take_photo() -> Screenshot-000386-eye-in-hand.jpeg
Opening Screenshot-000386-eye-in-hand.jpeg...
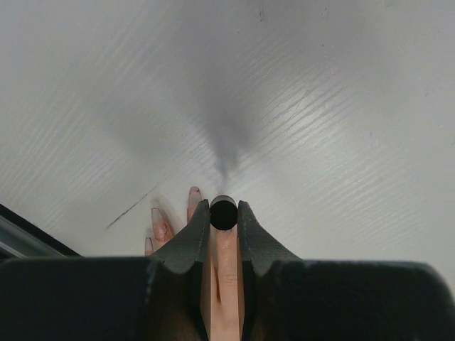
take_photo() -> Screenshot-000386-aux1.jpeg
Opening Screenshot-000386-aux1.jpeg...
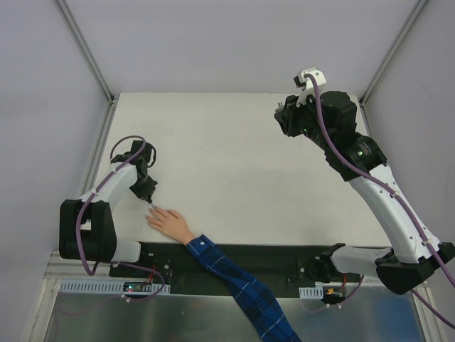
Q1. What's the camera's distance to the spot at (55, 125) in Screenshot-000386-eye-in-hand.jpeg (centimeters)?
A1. Around 16.3 cm

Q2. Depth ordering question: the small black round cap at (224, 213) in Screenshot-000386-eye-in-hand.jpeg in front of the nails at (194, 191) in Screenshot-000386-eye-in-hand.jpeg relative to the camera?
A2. Yes

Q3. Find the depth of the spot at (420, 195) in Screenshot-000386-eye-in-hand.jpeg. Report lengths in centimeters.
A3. Around 17.2 cm

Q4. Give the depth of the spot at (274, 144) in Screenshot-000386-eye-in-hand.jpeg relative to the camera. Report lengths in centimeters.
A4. Around 16.1 cm

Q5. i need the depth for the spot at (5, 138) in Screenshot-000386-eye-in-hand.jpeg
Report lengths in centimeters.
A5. Around 17.0 cm

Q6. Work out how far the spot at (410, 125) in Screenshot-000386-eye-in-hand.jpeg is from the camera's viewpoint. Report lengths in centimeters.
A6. Around 14.9 cm

